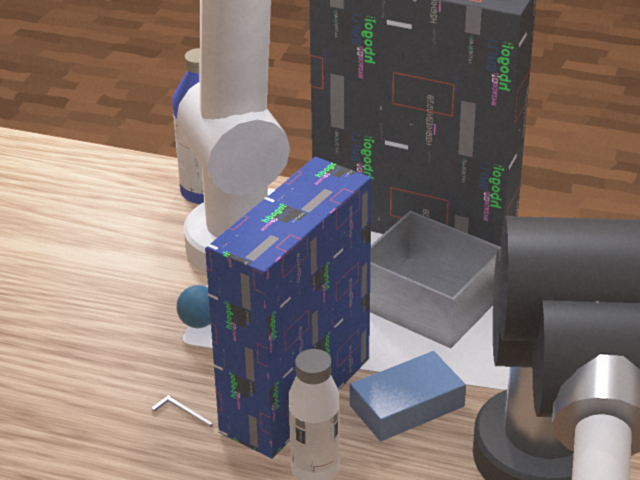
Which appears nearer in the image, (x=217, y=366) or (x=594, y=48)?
(x=217, y=366)

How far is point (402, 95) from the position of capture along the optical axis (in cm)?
146.6

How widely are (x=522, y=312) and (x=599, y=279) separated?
6.2 centimetres

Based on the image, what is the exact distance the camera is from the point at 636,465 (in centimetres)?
130.6

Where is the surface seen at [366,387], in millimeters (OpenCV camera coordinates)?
(43, 135, 1346)

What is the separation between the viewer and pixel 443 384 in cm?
134.8

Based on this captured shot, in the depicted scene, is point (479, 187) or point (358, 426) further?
point (479, 187)

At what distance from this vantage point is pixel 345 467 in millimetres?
1308

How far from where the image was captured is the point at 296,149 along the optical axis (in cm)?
311.8

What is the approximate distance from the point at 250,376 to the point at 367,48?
373 millimetres

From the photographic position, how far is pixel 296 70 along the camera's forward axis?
3380mm

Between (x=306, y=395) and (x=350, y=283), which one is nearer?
(x=306, y=395)

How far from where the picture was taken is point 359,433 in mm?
1342

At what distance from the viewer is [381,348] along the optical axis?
1433mm

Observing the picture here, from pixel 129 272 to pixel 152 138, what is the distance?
5.418ft

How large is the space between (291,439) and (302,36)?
7.626 ft

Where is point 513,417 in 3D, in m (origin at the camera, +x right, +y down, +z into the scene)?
(0.167, 0.153, 1.263)
